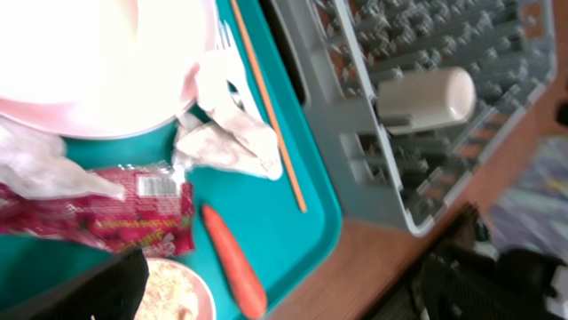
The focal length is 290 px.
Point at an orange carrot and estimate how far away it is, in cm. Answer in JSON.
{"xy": [249, 294], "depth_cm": 28.1}
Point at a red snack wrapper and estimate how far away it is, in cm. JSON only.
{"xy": [145, 220], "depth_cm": 23.0}
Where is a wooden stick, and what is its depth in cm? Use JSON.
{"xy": [253, 60], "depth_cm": 28.9}
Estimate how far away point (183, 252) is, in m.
0.228
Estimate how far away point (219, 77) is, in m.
0.251
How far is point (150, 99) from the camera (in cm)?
23.2
